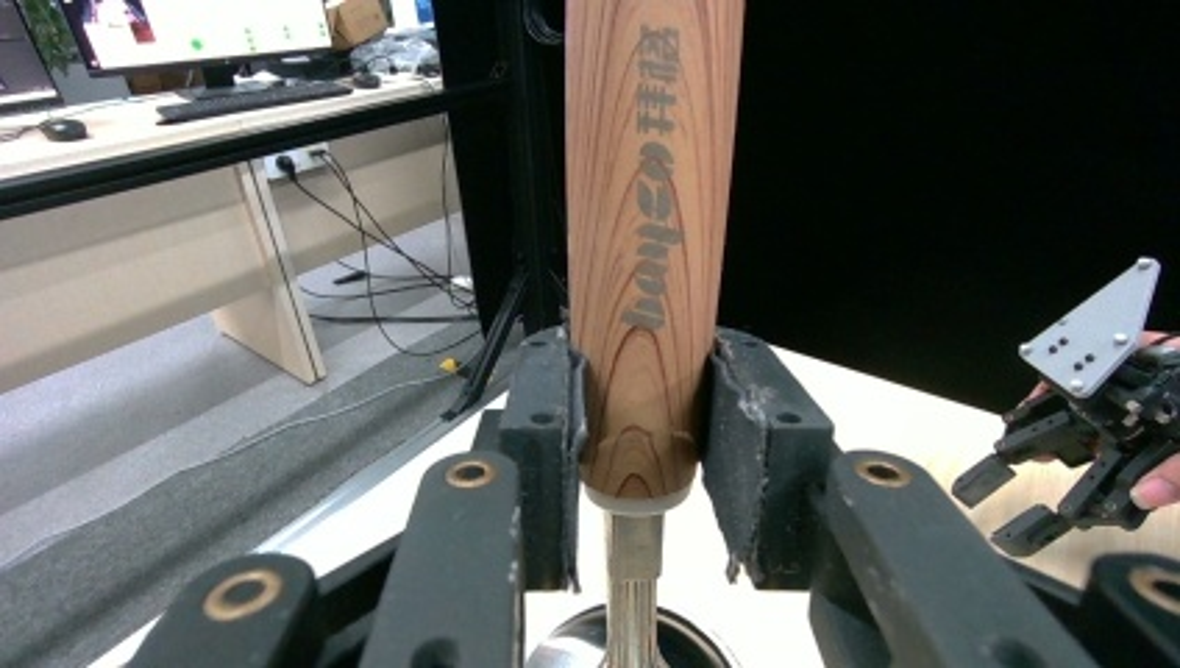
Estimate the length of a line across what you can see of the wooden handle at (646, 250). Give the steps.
True size ≈ 2.3 cm
Endpoints: (569, 250), (722, 250)
Size in pixels = 722 - 569 = 153 px
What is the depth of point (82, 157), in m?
0.945
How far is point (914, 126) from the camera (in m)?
0.824
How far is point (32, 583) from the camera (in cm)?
102.0
